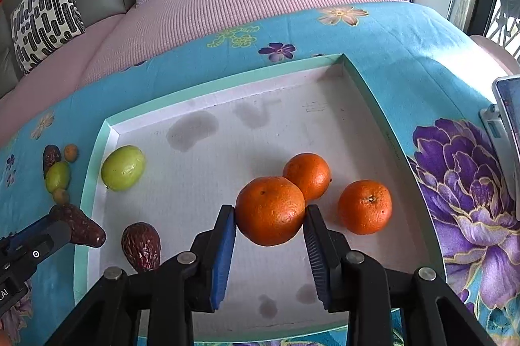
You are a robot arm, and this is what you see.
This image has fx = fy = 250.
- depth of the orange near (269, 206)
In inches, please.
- 4.2 in.
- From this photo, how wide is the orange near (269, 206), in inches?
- 1.3 in.
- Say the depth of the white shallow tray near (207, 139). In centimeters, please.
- 24.2 cm.
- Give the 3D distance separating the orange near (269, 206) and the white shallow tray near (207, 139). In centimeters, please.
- 15.3 cm.
